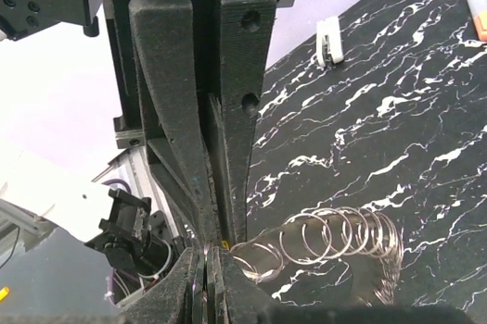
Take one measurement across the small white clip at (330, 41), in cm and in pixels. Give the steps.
Physical size ≈ 3.9 cm
Opposite edges: (316, 43), (340, 40)
Apparent size = √((340 - 316)² + (43 - 40)²) = 24 px
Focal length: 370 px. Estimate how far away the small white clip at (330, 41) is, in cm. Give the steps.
Distance = focal length · physical size / apparent size = 370 · 3.9 / 24 = 60.1 cm
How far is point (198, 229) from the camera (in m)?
0.181
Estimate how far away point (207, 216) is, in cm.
16.7
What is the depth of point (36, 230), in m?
0.807
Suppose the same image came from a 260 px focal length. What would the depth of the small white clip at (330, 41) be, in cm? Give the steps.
Distance = focal length · physical size / apparent size = 260 · 3.9 / 24 = 42.2 cm
